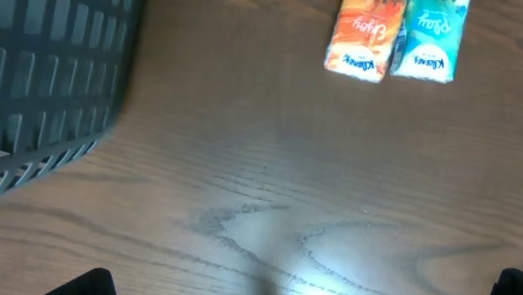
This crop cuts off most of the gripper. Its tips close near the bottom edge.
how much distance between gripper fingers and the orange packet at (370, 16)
Approximately 28.9 cm.
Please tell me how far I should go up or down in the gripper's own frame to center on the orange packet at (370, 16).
Up by 3.2 cm.
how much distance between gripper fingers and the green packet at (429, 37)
Approximately 28.9 cm.
